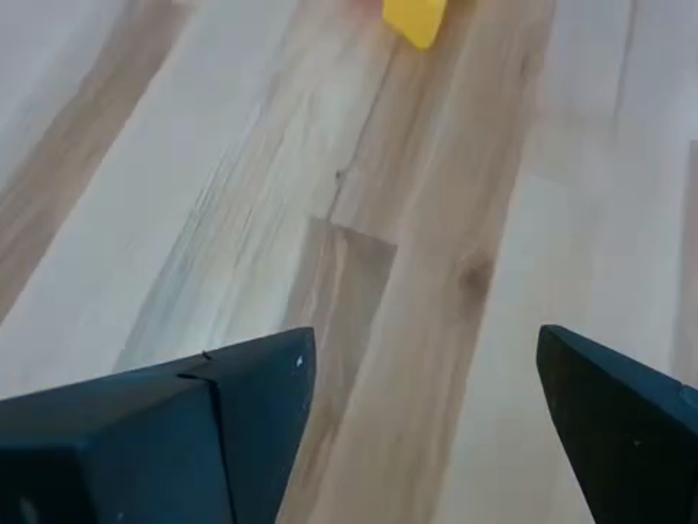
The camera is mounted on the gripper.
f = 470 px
Depth estimate for the spot at pixel (x=192, y=40), please.
23.4 centimeters.
Distance to the spot at pixel (x=188, y=166) exceeds distance to the spot at pixel (x=330, y=469) by how much?
3.6 centimeters.
Distance of the spot at pixel (x=560, y=277) from the lens?
20.7 centimeters.
Compute the depth of the spot at pixel (x=442, y=434) in camera coordinates.
18.1 centimeters.
Is the spot at pixel (x=303, y=414) farther from the camera than the spot at pixel (x=611, y=373), or is it the other way around?
The spot at pixel (x=303, y=414).
What's the 3D distance the spot at pixel (x=560, y=277) to the spot at pixel (x=188, y=166)?
17.3 centimeters.
